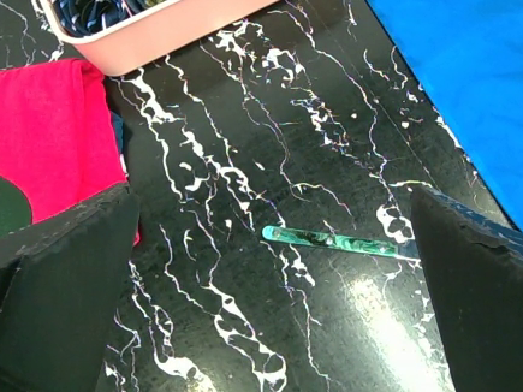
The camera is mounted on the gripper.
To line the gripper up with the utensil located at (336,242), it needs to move 0.047m to the right.
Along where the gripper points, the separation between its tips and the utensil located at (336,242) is 0.111m.
